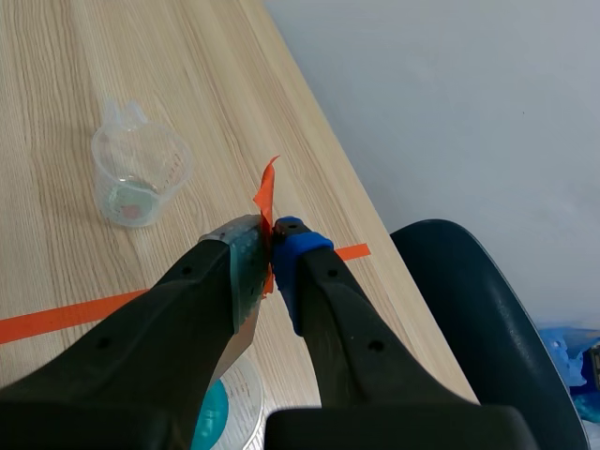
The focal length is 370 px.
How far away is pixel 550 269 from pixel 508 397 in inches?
41.80

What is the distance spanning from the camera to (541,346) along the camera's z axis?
1.798 feet

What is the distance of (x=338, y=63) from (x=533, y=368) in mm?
765

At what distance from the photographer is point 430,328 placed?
0.551 metres

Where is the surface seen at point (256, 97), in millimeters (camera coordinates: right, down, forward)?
(-85, -215, 628)

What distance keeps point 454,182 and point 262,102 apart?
2.451 feet

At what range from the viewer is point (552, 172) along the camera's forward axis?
1063mm

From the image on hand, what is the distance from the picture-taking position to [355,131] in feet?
3.464

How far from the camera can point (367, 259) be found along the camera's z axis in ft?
1.841

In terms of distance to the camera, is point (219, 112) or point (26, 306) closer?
point (26, 306)

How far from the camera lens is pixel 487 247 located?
1.345 m

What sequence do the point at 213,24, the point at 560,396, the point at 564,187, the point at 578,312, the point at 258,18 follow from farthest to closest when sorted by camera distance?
the point at 578,312
the point at 564,187
the point at 258,18
the point at 213,24
the point at 560,396

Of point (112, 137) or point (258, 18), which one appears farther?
point (258, 18)

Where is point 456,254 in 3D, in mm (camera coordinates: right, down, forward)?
(245, 51, 595)

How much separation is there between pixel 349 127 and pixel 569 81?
54.2 centimetres

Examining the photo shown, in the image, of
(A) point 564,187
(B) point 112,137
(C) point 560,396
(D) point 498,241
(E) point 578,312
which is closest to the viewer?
(B) point 112,137

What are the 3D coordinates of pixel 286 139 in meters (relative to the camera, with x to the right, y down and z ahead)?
(-0.032, -0.139, 0.611)

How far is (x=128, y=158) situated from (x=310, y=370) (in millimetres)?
331

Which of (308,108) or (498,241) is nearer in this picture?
(308,108)

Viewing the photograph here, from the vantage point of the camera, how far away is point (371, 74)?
0.923 meters

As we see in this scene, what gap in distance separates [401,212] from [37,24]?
1073 mm

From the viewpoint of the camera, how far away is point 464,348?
57.4 centimetres

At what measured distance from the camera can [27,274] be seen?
0.328m
